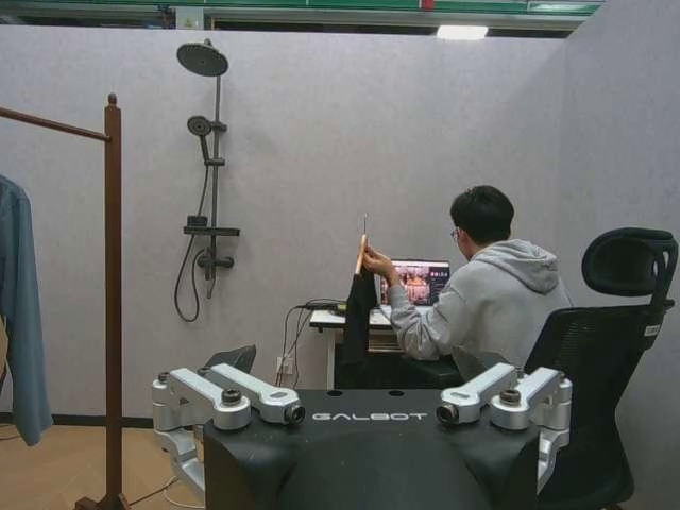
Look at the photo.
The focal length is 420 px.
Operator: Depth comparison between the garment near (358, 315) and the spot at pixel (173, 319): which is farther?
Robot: spot at pixel (173, 319)
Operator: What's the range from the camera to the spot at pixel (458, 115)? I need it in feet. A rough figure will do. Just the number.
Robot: 7
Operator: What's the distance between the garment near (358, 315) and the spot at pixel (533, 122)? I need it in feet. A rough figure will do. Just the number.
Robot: 5
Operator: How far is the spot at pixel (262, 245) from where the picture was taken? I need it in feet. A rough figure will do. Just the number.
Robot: 7
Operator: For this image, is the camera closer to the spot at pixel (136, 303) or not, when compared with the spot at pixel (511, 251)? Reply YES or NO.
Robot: NO
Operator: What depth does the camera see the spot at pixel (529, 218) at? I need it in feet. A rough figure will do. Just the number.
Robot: 7
